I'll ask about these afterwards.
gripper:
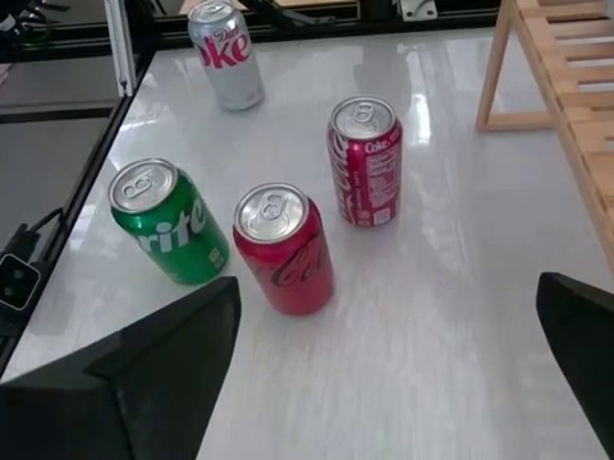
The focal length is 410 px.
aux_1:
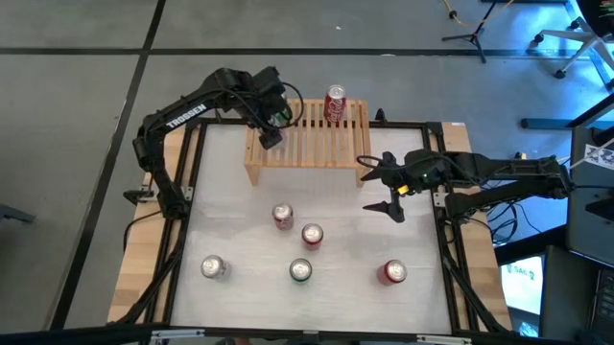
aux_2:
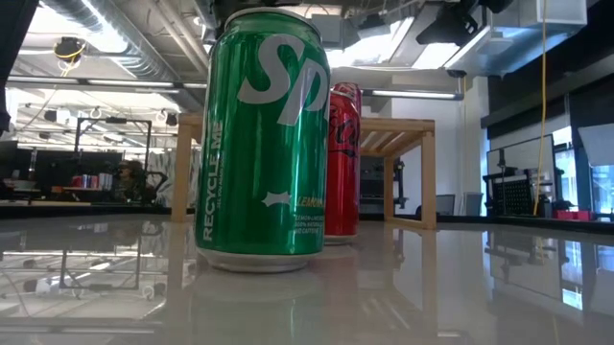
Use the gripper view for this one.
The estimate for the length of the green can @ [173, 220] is 5.0 in.
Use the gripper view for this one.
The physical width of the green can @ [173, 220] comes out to 2.5 in.
